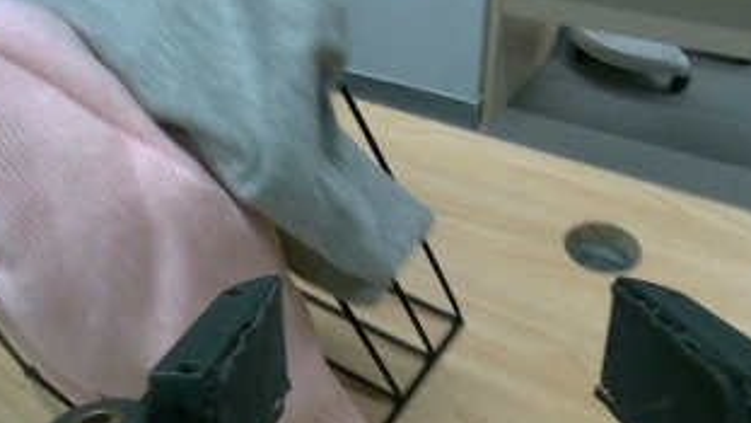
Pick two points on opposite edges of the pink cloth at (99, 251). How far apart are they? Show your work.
Actual span ≈ 7.0 cm
Endpoints: (18, 334), (191, 158)
Span in pixels = √((191 - 18)² + (334 - 158)²) = 247 px
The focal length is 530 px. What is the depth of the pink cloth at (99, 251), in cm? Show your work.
Depth = focal length · actual span / span in pixels = 530 · 7.0 / 247 = 15.0 cm
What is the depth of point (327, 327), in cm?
30.7
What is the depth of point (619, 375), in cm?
9.6
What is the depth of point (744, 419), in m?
0.07
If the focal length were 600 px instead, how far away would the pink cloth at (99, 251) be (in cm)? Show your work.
Depth = focal length · actual span / span in pixels = 600 · 7.0 / 247 = 17.0 cm
